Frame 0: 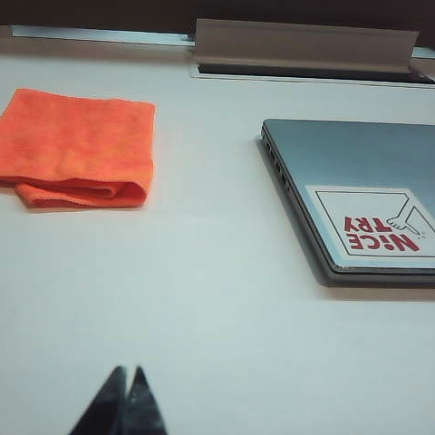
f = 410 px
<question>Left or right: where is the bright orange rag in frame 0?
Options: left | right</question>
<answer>left</answer>
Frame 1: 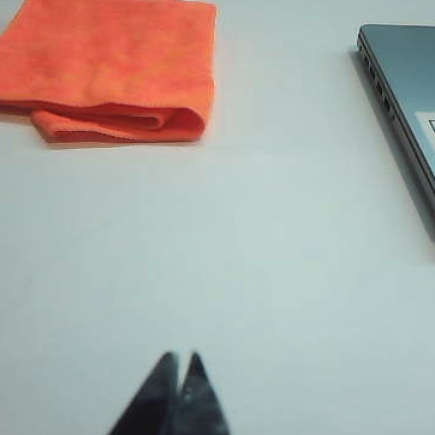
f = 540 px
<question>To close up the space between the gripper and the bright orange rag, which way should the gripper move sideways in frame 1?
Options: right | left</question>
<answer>left</answer>
